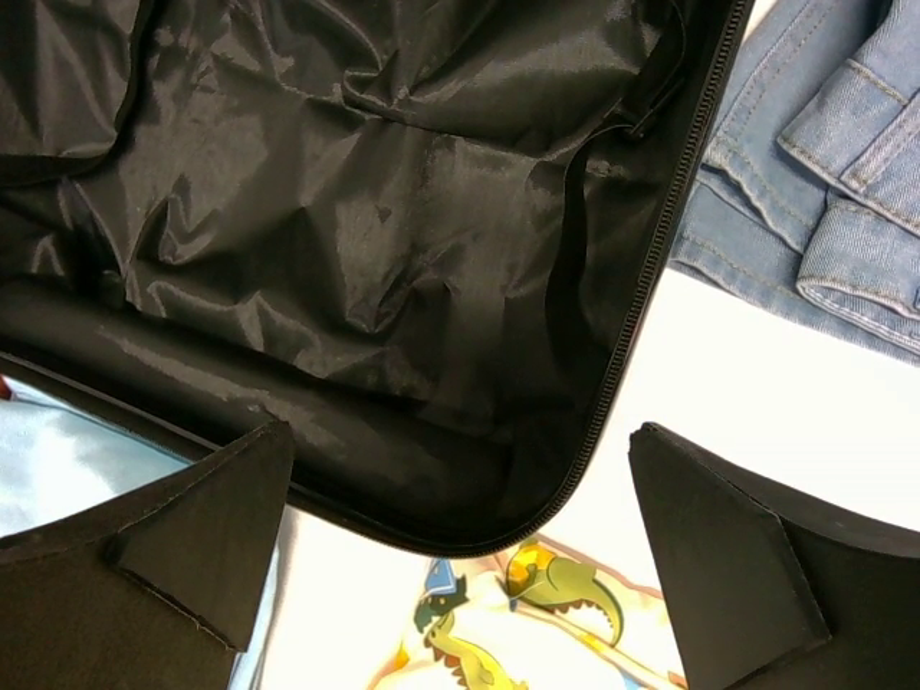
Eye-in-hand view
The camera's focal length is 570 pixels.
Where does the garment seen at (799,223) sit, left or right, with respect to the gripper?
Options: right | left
right
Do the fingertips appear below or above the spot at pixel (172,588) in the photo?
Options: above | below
above
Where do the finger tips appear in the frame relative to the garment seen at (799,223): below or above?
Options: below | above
below
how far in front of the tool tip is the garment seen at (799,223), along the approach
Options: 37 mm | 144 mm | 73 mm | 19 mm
144 mm
